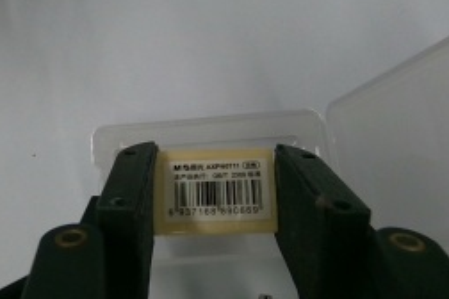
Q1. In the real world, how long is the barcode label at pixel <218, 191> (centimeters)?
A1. 2.4 cm

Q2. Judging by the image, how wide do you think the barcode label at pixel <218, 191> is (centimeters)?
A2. 1.4 cm

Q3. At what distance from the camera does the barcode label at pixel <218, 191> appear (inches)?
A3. 3.5 in

